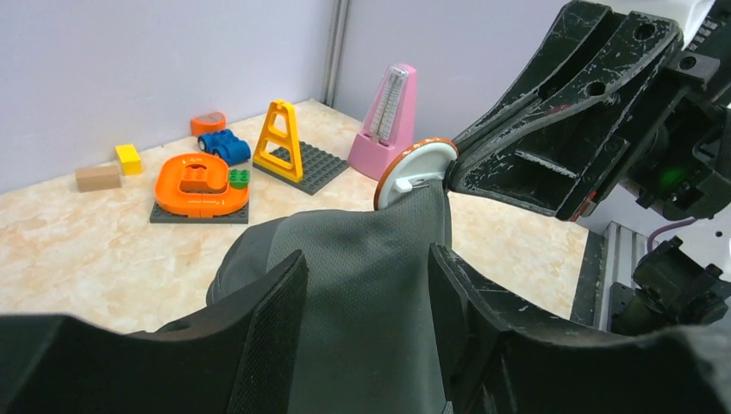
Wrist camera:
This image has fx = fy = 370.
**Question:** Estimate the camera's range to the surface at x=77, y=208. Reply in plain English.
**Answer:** The camera sees the surface at x=77, y=208 at a depth of 49.9 centimeters.

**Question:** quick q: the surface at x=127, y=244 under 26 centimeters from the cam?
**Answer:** no

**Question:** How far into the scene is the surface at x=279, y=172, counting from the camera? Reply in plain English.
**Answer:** In this image, the depth of the surface at x=279, y=172 is roughly 64.1 centimeters.

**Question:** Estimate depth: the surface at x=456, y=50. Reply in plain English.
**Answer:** The distance from the camera to the surface at x=456, y=50 is 78.5 centimeters.

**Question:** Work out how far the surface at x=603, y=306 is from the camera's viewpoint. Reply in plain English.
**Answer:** The camera is separated from the surface at x=603, y=306 by 55.3 centimeters.

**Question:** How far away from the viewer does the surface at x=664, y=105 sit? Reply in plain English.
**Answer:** The surface at x=664, y=105 sits 17.9 centimeters from the camera.

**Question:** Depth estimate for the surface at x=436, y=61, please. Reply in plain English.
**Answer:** The camera sees the surface at x=436, y=61 at a depth of 81.9 centimeters.

